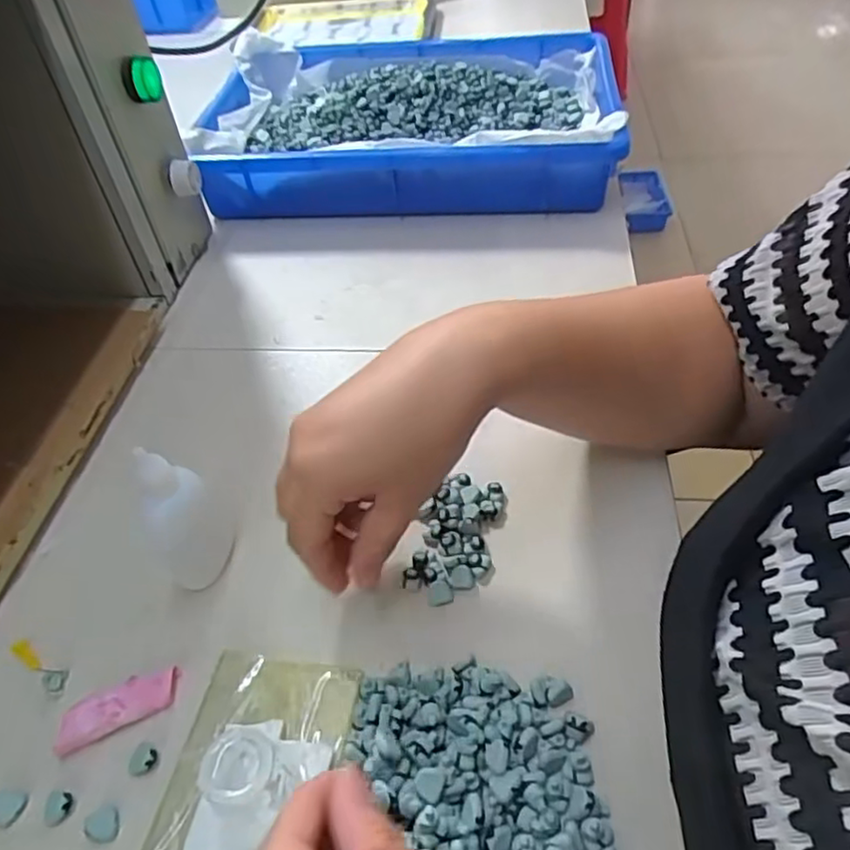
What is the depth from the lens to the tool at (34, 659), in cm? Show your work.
Edge pixels: (10, 645), (67, 672)
Actual span parallel to the image plane ≈ 3.0 cm
Span in the image = √((67 - 10)² + (672 - 645)²) = 63 px
Focal length ≈ 660 px
Depth = focal length · actual span / span in the image = 660 · 3.0 / 63 = 31.4 cm
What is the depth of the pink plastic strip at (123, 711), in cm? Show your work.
Edge pixels: (57, 736), (176, 678)
Actual span parallel to the image plane ≈ 5.9 cm
Span in the image = √((176 - 57)² + (736 - 678)²) = 132 px
Depth = focal length · actual span / span in the image = 660 · 5.9 / 132 = 29.5 cm
